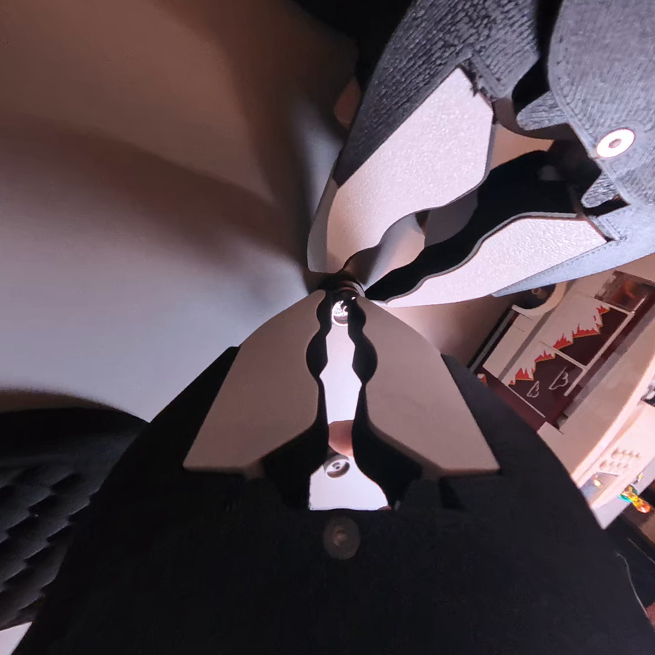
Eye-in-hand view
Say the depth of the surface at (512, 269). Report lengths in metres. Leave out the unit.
0.105
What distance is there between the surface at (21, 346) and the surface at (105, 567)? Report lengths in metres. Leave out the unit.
0.120
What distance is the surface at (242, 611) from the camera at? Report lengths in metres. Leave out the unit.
0.044
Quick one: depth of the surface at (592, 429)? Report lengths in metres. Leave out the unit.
0.141
